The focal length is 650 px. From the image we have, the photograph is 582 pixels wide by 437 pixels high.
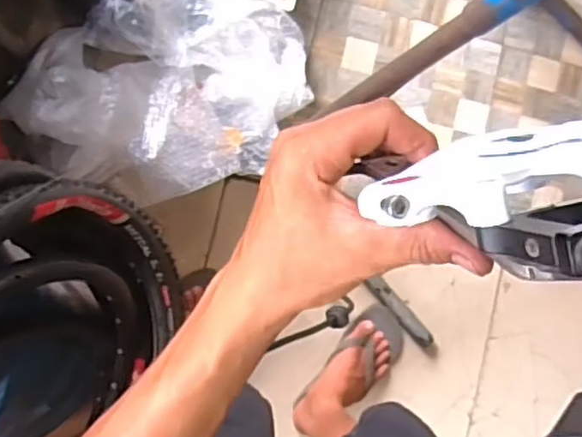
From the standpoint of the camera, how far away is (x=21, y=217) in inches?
22.51

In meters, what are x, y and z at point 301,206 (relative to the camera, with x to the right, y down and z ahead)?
(0.005, -0.006, 0.308)

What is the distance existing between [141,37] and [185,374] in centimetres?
82.6

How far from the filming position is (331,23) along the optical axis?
4.186 ft

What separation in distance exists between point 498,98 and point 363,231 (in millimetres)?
1157

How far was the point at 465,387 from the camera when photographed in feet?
4.43

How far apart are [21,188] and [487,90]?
1041 mm

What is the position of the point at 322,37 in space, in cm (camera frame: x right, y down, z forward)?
(6.4, -36.4, 127.1)

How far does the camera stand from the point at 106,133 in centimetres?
106.9

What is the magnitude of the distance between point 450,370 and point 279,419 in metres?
0.36

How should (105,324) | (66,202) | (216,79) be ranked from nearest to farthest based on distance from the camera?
(66,202), (105,324), (216,79)

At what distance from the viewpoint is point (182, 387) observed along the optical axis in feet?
1.11

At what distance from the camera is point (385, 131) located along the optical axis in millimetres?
307

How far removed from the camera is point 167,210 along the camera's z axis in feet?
3.96

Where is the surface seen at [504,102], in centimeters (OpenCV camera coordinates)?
(44.4, -24.5, 135.8)

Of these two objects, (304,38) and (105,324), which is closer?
(105,324)

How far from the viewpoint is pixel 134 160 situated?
1072mm

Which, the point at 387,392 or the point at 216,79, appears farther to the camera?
the point at 387,392

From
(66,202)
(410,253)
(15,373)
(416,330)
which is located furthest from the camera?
(416,330)

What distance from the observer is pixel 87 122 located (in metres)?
1.05

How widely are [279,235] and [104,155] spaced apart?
833 mm

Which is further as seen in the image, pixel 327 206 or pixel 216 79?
pixel 216 79

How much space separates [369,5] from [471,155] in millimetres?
1084
